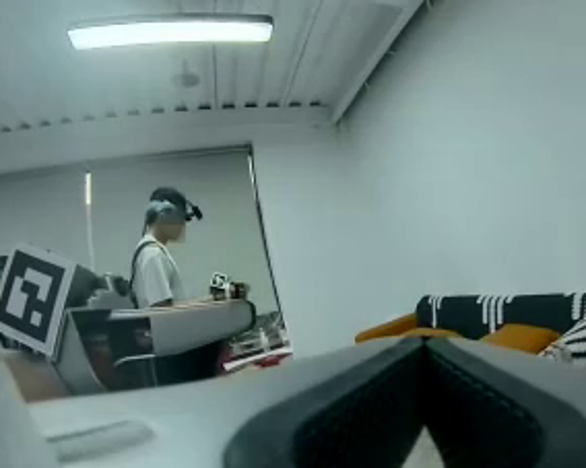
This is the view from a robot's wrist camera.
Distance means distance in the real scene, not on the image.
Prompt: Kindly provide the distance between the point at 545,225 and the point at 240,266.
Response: 9.3ft.

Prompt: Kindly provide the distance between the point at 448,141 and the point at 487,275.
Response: 3.1ft.

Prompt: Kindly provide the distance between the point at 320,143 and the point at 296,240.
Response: 3.7ft.

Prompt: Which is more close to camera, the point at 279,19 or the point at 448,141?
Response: The point at 448,141.

